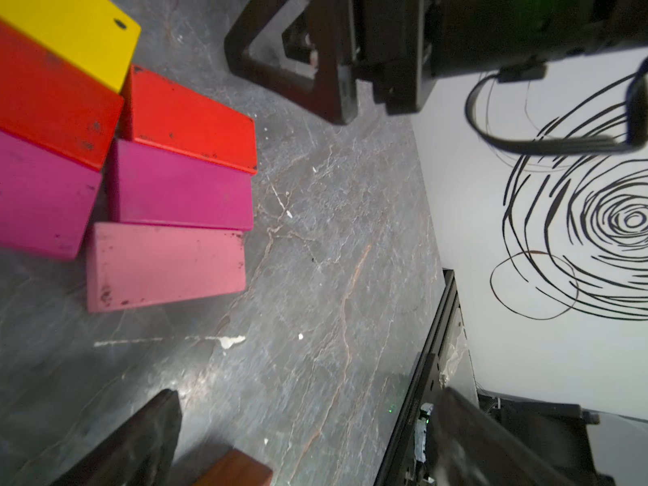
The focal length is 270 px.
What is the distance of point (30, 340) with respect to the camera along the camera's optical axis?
3.12 inches

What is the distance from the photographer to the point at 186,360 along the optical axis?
0.118 metres

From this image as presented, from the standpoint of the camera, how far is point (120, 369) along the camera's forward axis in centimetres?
9.8

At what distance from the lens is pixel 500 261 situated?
0.502 metres

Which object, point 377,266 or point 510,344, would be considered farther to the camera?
point 510,344

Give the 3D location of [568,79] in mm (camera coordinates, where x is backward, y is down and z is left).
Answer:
(-385, -202, -321)

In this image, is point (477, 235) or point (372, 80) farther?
point (477, 235)

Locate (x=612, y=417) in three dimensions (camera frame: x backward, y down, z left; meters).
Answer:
(-0.225, 0.126, -0.221)

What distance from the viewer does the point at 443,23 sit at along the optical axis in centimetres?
11.2

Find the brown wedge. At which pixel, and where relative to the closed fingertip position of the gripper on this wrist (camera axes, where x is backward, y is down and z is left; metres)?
(234,470), offset (-0.025, 0.045, 0.034)

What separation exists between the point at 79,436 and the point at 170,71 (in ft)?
0.475

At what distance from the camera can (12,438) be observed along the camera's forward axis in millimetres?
74

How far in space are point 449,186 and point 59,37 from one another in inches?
20.31

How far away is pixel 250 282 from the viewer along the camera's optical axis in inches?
5.99

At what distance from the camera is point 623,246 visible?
0.417m

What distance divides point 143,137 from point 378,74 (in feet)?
0.316

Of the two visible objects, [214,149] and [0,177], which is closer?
[0,177]

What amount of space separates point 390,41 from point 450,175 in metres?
0.437
